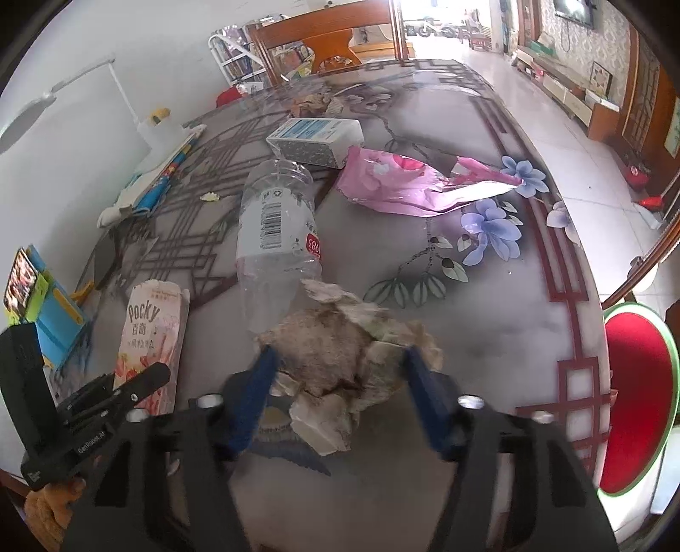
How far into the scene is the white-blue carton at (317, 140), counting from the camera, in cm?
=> About 24.2 cm.
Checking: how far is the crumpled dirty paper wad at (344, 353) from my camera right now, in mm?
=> About 119 mm.
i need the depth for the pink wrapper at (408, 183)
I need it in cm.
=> About 18.4 cm.
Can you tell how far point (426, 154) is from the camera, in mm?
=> About 247 mm.
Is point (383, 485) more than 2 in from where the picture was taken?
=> Yep.
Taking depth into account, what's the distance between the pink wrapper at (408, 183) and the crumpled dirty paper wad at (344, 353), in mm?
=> About 136 mm.
